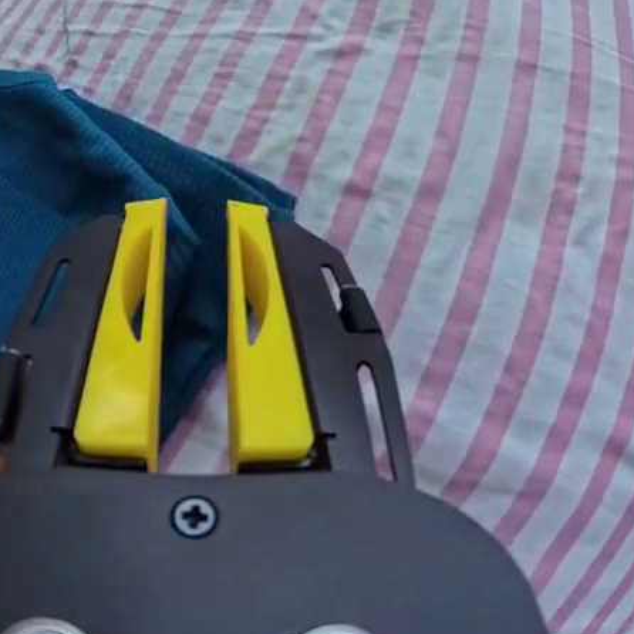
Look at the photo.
Find the distance between the spot at pixel column 228, row 522 and the camera.
=> 5.3 cm
Distance of the spot at pixel column 505, row 344 from the lens?
=> 22.9 cm
please estimate depth for the spot at pixel column 97, row 13
=> 26.7 cm
